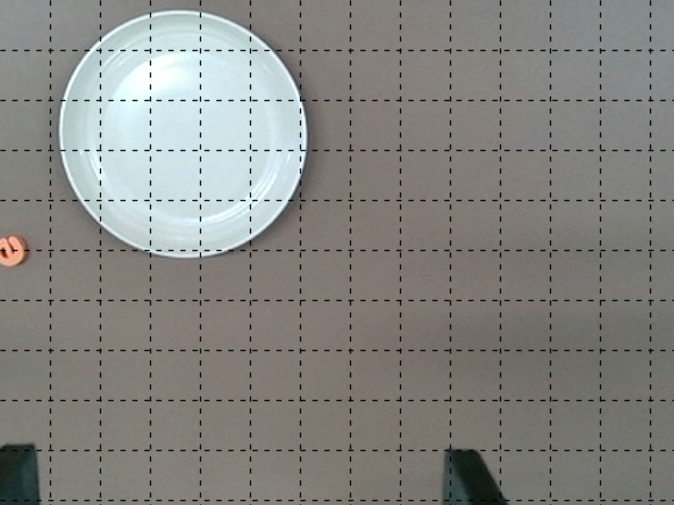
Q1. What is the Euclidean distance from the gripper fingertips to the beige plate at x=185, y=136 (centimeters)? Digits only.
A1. 43.6

